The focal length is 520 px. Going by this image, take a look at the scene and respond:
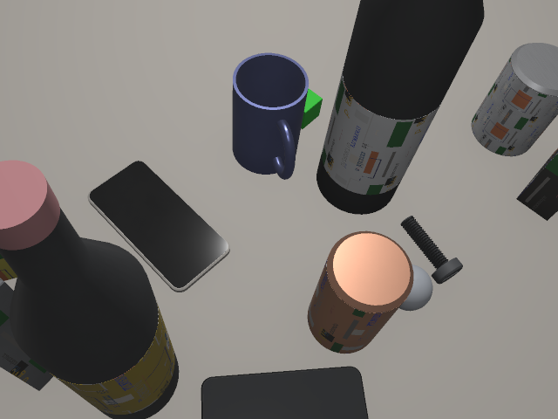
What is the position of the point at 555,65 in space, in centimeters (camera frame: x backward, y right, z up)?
(-53.0, 28.2, 14.7)

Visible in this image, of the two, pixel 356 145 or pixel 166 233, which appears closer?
pixel 356 145

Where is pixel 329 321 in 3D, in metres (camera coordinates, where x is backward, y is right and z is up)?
(-0.423, 0.041, -0.091)

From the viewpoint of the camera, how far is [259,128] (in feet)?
1.64

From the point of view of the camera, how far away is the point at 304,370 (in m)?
0.46

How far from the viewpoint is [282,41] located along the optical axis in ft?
2.20

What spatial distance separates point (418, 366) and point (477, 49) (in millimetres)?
440

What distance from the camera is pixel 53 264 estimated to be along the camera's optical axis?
0.719ft

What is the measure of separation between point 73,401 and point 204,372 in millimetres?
111

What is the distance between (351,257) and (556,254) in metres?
0.28

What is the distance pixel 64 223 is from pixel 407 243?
0.39 m

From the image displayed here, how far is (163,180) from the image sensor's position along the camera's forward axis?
54.4 centimetres

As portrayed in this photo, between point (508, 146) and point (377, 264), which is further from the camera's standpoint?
point (508, 146)

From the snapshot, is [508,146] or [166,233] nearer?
[166,233]

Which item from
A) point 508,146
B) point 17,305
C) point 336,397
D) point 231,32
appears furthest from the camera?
point 231,32

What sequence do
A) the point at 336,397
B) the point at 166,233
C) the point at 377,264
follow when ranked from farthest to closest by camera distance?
the point at 166,233 → the point at 336,397 → the point at 377,264

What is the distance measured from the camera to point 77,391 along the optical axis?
0.33 meters

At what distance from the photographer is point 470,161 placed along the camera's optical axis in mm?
599

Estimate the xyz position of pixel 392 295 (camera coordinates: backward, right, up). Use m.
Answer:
(-0.377, 0.082, -0.062)

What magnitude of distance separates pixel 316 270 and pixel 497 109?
26.6 centimetres

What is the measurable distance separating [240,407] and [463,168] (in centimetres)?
35.9

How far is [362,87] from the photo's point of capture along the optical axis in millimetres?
408

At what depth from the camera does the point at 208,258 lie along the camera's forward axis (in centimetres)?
50.3
